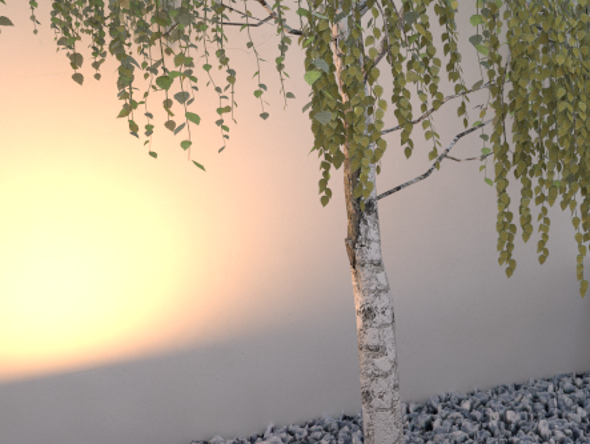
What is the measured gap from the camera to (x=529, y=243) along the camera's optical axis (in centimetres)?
392

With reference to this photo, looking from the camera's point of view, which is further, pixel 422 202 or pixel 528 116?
pixel 422 202

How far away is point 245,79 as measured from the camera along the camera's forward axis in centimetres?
377

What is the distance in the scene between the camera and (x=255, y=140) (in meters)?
3.79

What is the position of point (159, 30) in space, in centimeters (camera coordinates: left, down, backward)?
(36, -53, -350)

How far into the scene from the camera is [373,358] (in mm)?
3307

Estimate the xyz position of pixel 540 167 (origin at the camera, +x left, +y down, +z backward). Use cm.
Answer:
(-48, -12, -239)

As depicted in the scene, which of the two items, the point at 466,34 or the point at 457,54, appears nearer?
the point at 457,54

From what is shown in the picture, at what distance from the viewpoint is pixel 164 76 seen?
354 cm

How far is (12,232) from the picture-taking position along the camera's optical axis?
3766 millimetres

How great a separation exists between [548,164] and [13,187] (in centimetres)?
184

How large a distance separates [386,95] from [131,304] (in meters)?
0.97

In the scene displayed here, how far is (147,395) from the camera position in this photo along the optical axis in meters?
3.86

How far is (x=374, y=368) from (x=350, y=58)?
3.99ft

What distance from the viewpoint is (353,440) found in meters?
3.66

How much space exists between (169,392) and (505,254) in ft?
5.41

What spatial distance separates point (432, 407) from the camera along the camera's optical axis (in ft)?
12.7

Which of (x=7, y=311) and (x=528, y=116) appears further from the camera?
(x=7, y=311)

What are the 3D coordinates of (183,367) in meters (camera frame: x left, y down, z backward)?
(0.31, 0.45, -3.86)

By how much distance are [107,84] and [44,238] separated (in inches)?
18.6

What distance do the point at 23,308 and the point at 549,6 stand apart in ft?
6.63
